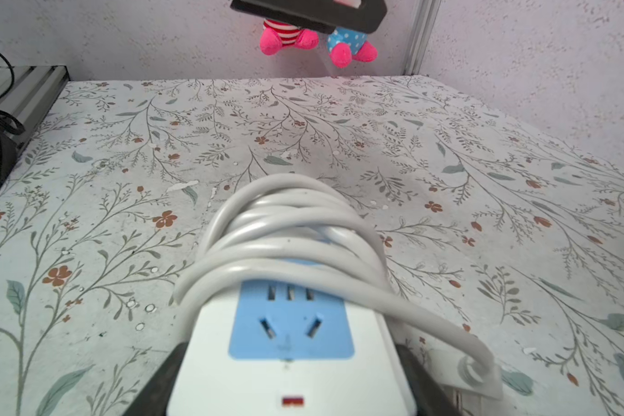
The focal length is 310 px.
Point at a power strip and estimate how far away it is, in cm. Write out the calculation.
Position in the image: (291, 393)
Edges: (177, 374), (404, 374)
Span in pixels = 404 - 177 = 227 px
Physical span ≈ 5.2 cm
Depth = focal length · physical span / span in pixels = 310 · 5.2 / 227 = 7.1 cm
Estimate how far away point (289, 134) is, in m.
0.406
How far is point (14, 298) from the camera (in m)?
0.189
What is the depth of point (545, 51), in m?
0.510
